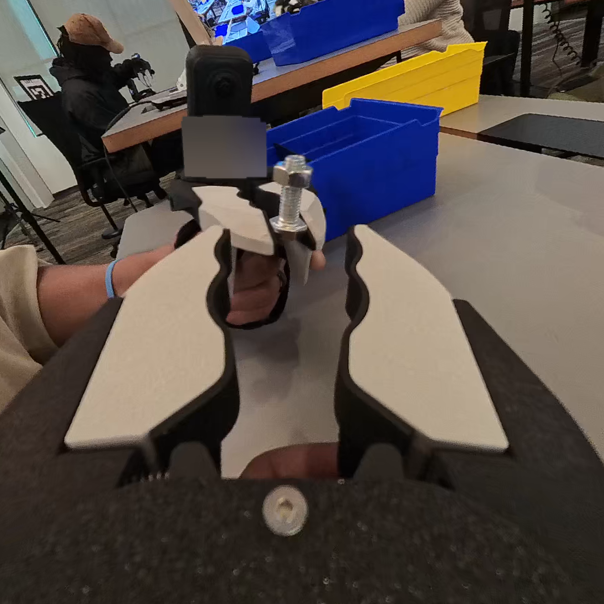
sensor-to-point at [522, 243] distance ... 337mm
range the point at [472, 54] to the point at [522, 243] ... 480mm
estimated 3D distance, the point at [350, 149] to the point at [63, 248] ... 3306mm
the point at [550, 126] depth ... 511mm
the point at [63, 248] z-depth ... 2943mm
